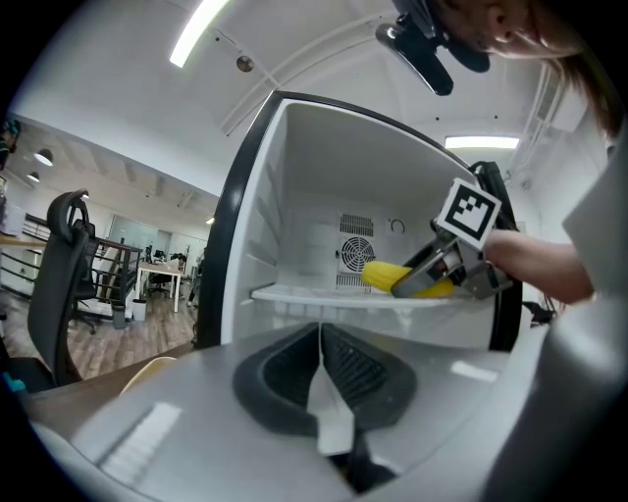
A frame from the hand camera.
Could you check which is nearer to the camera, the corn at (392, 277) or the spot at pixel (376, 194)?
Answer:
the corn at (392, 277)
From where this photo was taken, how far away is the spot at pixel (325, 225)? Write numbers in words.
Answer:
three hundred forty-one millimetres
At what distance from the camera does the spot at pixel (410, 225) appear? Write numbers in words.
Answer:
three hundred seventy-seven millimetres
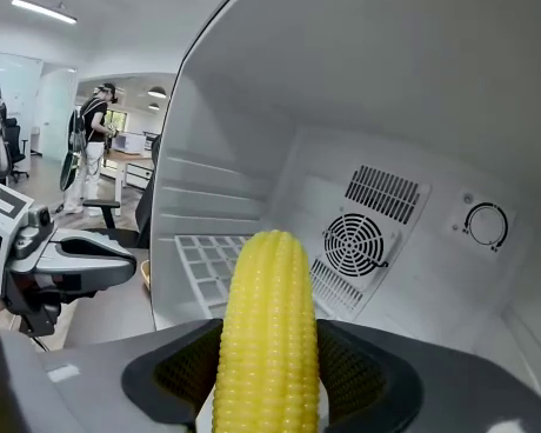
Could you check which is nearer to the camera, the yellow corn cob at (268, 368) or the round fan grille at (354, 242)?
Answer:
the yellow corn cob
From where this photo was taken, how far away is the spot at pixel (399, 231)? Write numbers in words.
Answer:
one hundred seventy-five millimetres
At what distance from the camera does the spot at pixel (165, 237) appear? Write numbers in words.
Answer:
two hundred forty-eight millimetres
